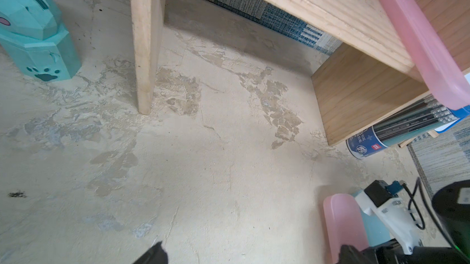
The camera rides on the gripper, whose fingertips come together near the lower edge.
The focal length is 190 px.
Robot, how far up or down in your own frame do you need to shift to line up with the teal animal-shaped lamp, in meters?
0.088 up
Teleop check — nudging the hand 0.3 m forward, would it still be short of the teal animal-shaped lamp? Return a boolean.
False
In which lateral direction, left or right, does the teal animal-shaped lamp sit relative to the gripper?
left
